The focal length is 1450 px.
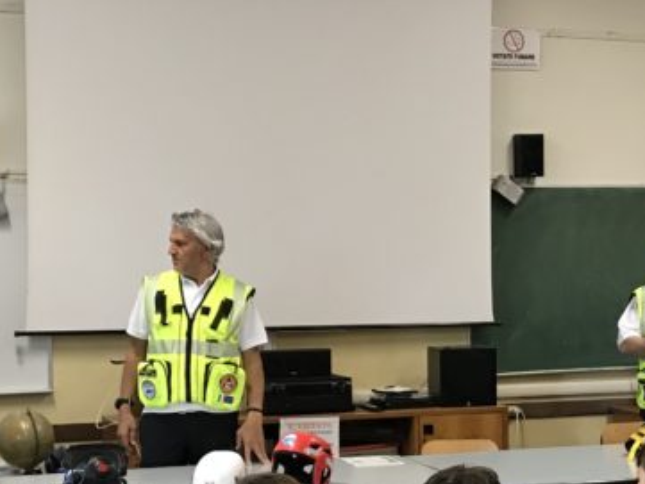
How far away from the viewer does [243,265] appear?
7.45 meters

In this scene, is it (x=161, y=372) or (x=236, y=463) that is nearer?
(x=236, y=463)

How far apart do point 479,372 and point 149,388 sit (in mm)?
2261

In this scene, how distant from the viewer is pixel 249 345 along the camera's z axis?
5.89m

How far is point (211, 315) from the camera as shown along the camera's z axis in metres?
5.76

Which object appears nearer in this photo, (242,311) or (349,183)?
(242,311)

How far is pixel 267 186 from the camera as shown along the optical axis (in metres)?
7.48

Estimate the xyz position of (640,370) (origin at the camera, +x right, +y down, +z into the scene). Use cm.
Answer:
(144, 58, 646)

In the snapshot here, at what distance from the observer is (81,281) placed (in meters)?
7.20

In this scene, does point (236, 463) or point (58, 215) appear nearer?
point (236, 463)

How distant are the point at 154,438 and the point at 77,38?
2.33m

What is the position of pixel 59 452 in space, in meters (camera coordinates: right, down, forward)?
(-0.99, 0.80, 5.52)

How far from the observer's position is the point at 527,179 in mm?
8048

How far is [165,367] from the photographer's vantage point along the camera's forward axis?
578cm

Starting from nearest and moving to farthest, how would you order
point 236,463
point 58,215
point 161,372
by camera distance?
point 236,463, point 161,372, point 58,215

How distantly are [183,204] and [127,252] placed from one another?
1.20ft

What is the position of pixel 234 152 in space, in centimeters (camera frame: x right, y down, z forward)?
(-44, -45, 743)

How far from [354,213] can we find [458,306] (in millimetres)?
776

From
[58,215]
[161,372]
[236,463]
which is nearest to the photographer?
[236,463]

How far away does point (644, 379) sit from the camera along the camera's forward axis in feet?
21.1

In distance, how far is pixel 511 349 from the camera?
8030mm

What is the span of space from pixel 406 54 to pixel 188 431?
2.82 meters

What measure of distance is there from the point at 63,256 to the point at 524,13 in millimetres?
2885
